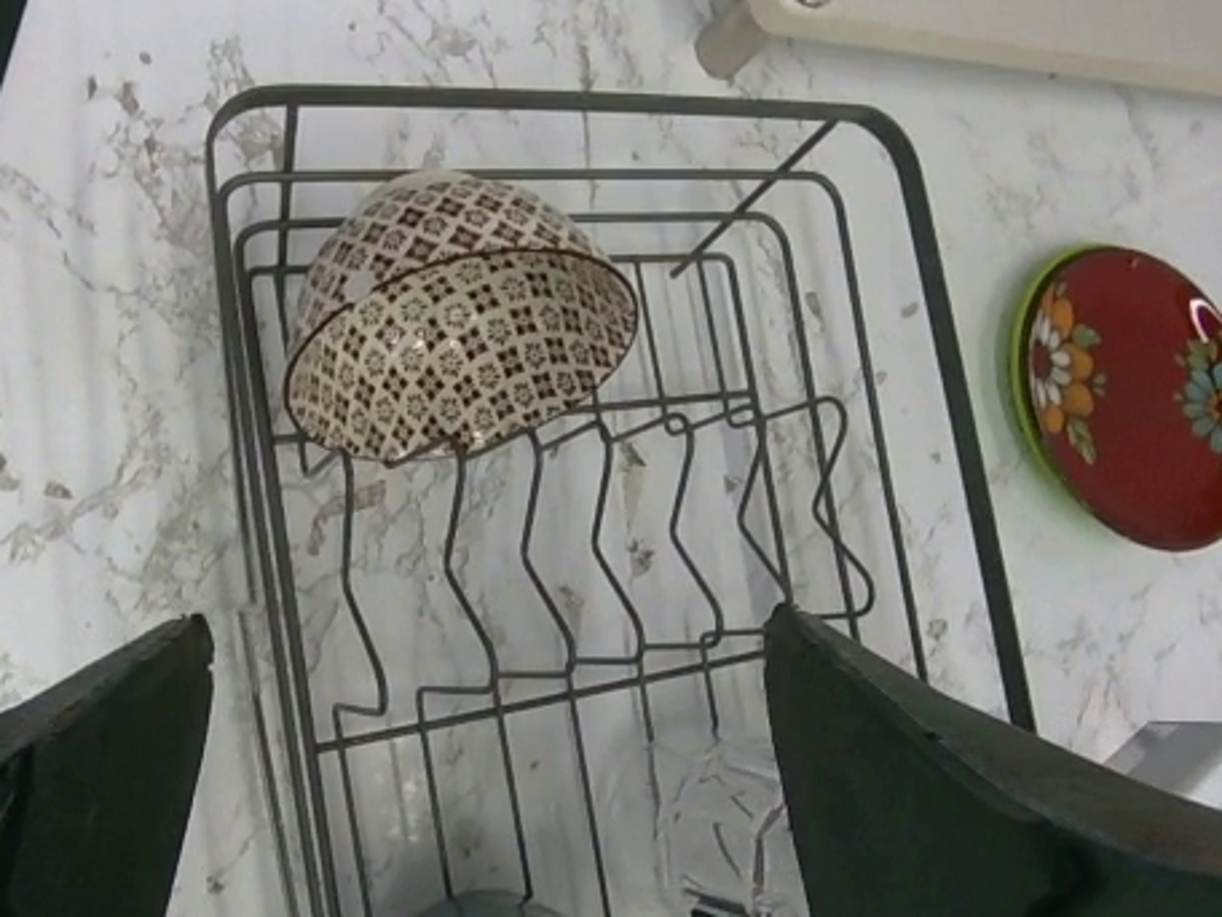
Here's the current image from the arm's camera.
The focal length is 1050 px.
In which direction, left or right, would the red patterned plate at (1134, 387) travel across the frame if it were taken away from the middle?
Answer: right
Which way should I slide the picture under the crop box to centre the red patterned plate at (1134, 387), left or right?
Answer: left
